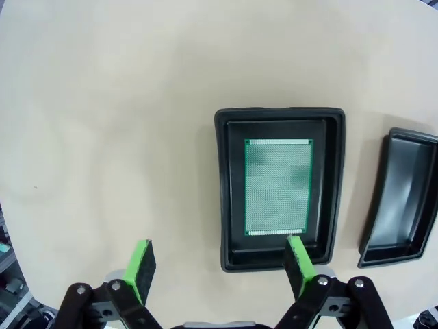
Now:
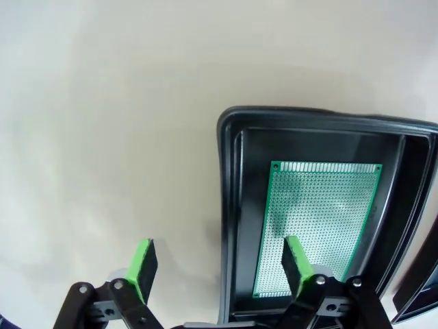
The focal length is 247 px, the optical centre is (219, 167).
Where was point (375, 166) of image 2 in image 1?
[308, 140]
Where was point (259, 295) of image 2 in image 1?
[249, 233]
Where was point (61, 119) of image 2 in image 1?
[128, 121]
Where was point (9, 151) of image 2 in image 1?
[85, 142]
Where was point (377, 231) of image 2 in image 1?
[323, 185]
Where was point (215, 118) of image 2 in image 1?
[213, 118]
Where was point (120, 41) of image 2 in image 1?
[163, 79]
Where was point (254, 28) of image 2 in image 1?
[230, 71]
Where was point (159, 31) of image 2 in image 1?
[183, 75]
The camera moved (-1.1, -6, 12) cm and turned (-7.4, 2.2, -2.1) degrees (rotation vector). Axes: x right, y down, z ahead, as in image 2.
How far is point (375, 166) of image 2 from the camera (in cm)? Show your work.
In image 1: (308, 140)
Lens distortion: too large to triangulate
Estimated depth ≈ 14.4 cm
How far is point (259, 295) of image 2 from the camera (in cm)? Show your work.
In image 1: (249, 233)
Lens distortion: too large to triangulate
Estimated depth ≈ 18.9 cm
